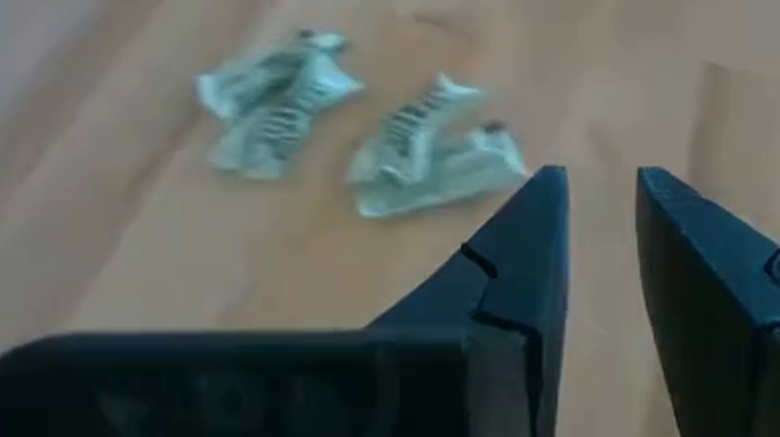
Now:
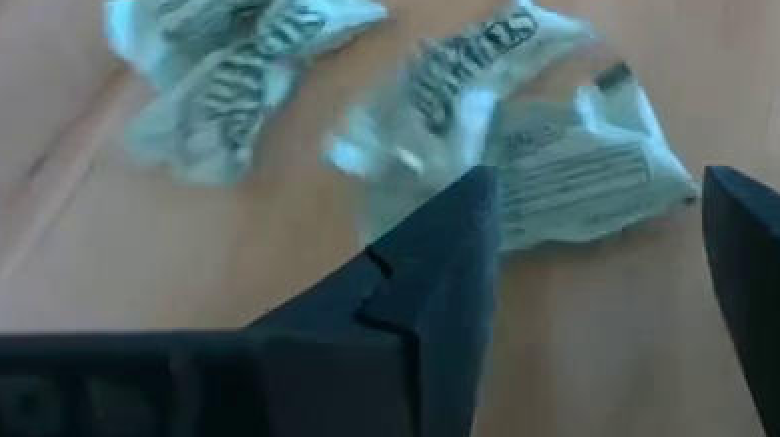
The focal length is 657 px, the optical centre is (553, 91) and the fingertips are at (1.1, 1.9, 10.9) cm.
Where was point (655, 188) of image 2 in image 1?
[510, 175]
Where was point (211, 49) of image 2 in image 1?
[257, 105]
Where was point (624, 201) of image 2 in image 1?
[494, 181]
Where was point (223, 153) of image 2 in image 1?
[273, 161]
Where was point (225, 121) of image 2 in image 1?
[275, 143]
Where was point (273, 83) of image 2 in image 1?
[302, 123]
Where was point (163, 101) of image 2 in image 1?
[233, 133]
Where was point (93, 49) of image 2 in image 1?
[174, 104]
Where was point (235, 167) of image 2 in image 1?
[282, 168]
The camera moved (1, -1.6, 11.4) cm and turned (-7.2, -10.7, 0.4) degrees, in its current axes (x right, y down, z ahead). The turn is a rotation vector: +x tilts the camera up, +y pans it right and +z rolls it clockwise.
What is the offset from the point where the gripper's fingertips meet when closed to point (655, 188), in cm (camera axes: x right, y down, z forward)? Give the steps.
Match in image 1: (510, 175)
Lens distortion: small
Without the rotation = (510, 175) rotated by (7.2, 10.7, -0.4) degrees = (633, 92)
Parallax in y = 92 − 188 = -96 px
Pixels from centre = 92 − 91 = 1 px
Depth = (focal length × move down − pixels from centre × move ahead) / parallax = (657 × (-1.6) − 1 × 11.4) / (-96) = (-1051.2 − 11.4) / (-96) = -1062.6 / (-96) = 11.1 cm
Right of the camera = (x − centre x) × depth / focal length = (655 − 553) × 11.1 / 657 = 1.7 cm
Down from the camera = (y − centre y) × depth / focal length = (188 − 91) × 11.1 / 657 = 1.6 cm
Offset = (right, down, depth) − fingertips = (1.7, 1.6, 11.1) − (1.1, 1.9, 10.9) = (0.6, -0.3, 0.2) cm
Is that point where the fingertips would close? yes
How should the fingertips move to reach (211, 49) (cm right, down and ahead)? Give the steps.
Match in image 1: (257, 105)
Lens distortion: small
Without the rotation = (257, 105) rotated by (7.2, 10.7, -0.4) degrees = (394, 25)
Parallax in x = 394 − 211 = 183 px
Pixels from centre = 394 − 553 = -159 px
Depth = (focal length × move right − pixels from centre × move ahead) / parallax = (657 × 1 − (-159) × 11.4) / 183 = (657 − (-1812.6)) / 183 = 2469.6 / 183 = 13.5 cm
Right of the camera = (x − centre x) × depth / focal length = (211 − 553) × 13.5 / 657 = -7.0 cm
Down from the camera = (y − centre y) × depth / focal length = (49 − 91) × 13.5 / 657 = -0.9 cm
Offset = (right, down, depth) − fingertips = (-7.0, -0.9, 13.5) − (1.1, 1.9, 10.9) = (-8.1, -2.8, 2.6) cm
Is that point where the fingertips would close? no
